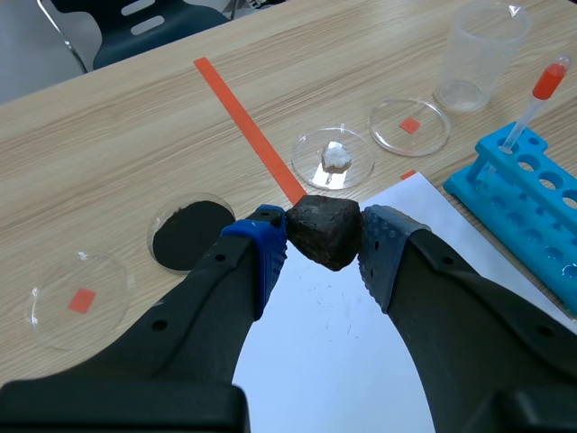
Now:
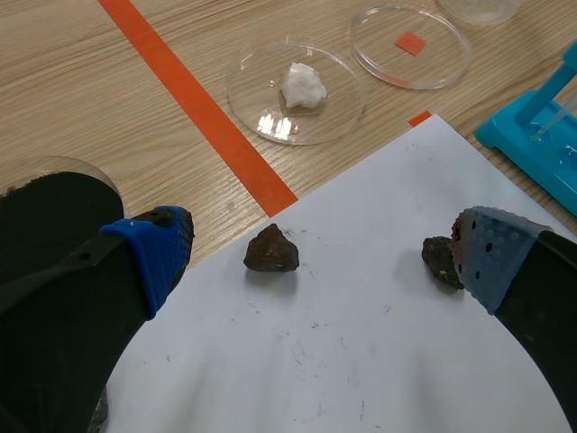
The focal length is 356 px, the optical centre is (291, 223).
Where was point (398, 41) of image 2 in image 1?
[401, 124]
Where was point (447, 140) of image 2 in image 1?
[424, 188]
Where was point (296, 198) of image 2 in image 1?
hidden
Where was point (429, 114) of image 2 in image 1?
[414, 172]
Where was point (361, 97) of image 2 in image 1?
[372, 161]
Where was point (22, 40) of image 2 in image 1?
[182, 127]
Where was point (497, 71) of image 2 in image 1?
[467, 143]
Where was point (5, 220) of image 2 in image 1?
[178, 223]
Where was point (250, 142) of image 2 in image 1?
[302, 187]
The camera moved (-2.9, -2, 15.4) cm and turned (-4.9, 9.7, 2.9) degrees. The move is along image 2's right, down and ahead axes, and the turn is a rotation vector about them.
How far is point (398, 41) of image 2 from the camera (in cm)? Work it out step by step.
Match in image 1: (401, 124)
Lens distortion: small
Without the rotation = (401, 124) rotated by (4.9, -9.7, -2.9) degrees = (334, 91)
Disparity in x = 334 - 398 = -64 px
Pixels from centre = 334 - 291 = 43 px
Depth = (focal length * move right - pixels from centre * move ahead) / disparity = (356 * (-2.9) - 43 * 15.4) / (-64) = (-1032.4 - 662.2) / (-64) = -1694.6 / (-64) = 26.5 cm
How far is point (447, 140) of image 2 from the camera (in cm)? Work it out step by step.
Match in image 1: (424, 188)
Lens distortion: small
Without the rotation = (424, 188) rotated by (4.9, -9.7, -2.9) degrees = (357, 154)
Disparity in x = 357 - 447 = -90 px
Pixels from centre = 357 - 291 = 66 px
Depth = (focal length * move right - pixels from centre * move ahead) / disparity = (356 * (-2.9) - 66 * 15.4) / (-90) = (-1032.4 - 1016.4) / (-90) = -2048.8 / (-90) = 22.8 cm
